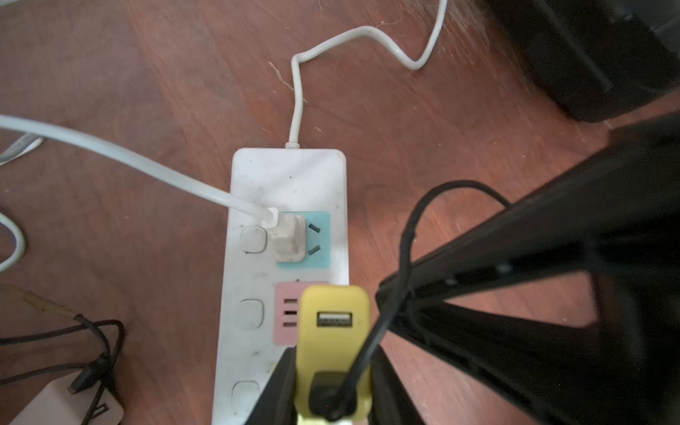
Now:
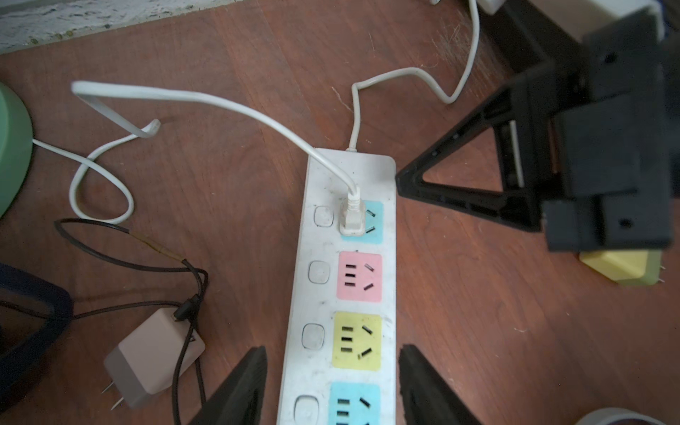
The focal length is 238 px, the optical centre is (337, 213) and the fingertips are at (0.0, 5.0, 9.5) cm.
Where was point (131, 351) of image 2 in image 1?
out of view
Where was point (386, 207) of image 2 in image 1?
[334, 217]
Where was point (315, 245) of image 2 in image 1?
[244, 280]
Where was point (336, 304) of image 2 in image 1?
[273, 352]
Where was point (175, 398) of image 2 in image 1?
out of view
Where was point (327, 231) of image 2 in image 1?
[259, 259]
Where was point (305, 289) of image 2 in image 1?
[233, 338]
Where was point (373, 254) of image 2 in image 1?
[318, 282]
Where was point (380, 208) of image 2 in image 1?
[326, 220]
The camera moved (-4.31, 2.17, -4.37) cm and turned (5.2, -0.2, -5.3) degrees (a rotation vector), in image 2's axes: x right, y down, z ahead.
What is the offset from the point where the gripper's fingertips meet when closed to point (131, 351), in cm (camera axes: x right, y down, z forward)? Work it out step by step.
Match in image 1: out of view, so can't triangulate
Estimated depth ≈ 15.9 cm
Right of the camera ≈ -13.8 cm
Down from the camera ≈ 8.7 cm
From the fingertips = (right, down, depth) − fingertips = (-13.8, 8.7, 15.9) − (0.0, 5.0, 9.5) = (-13.8, 3.7, 6.4) cm
Would closing now pinch that exact spot? no
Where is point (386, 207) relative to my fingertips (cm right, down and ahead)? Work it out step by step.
Match in image 1: (334, 217)
Lens distortion: small
Without the rotation = (334, 217) rotated by (-5.2, 0.2, 5.3) degrees = (333, 238)
Parallax in x = 333 − 386 = -53 px
Pixels from centre = 333 − 337 = -4 px
Depth = (focal length × move right − pixels from centre × move ahead) / parallax = (238 × (-4.31) − (-4) × (-4.37)) / (-53) = (-1025.78 − 17.48) / (-53) = -1043.26 / (-53) = 19.7 cm
Right of the camera = (x − centre x) × depth / focal length = (386 − 337) × 19.7 / 238 = 4.1 cm
Down from the camera = (y − centre y) × depth / focal length = (207 − 213) × 19.7 / 238 = -0.5 cm
From the fingertips = (right, down, depth) − fingertips = (4.1, -0.5, 19.7) − (0.0, 5.0, 9.5) = (4.1, -5.5, 10.2) cm
Would closing now pinch that exact spot? no
